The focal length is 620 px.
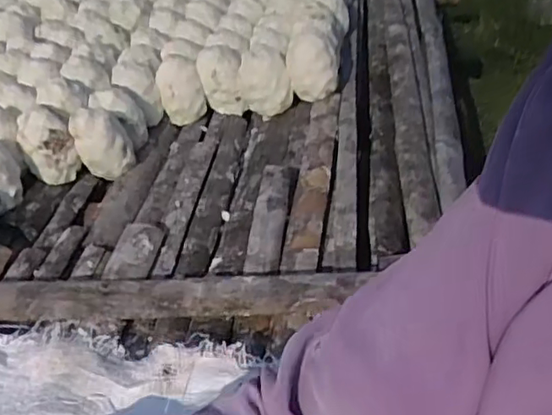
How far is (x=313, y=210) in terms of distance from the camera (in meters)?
0.782

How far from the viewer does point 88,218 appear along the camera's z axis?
2.850ft

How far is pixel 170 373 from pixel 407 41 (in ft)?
2.463

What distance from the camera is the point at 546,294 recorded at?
214mm

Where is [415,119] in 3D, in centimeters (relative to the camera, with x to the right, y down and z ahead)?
(20.4, -12.8, 91.7)

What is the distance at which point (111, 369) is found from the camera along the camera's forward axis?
0.617 meters

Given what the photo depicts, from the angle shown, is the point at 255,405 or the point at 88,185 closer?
the point at 255,405

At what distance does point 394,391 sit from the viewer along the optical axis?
11.32 inches

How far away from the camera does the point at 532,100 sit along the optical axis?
0.224 m

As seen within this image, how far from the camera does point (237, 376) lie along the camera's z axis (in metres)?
0.578

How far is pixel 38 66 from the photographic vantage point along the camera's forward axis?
0.995 metres

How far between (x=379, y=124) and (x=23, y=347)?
0.589 metres

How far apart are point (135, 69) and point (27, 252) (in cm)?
35.4

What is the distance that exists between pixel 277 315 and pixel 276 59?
19.48 inches

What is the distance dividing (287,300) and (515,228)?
41.9 centimetres

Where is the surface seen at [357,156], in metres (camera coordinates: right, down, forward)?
(0.114, -0.072, 0.874)

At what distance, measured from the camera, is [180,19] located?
1138 millimetres

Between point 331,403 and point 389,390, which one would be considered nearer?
point 389,390

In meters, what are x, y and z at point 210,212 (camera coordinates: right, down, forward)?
(-0.087, 0.006, 0.808)

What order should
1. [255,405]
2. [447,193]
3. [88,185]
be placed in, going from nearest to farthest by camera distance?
[255,405] < [447,193] < [88,185]

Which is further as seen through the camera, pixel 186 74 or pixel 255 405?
pixel 186 74

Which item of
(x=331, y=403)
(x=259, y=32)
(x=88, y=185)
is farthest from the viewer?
(x=259, y=32)

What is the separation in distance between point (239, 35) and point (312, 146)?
30.2 centimetres
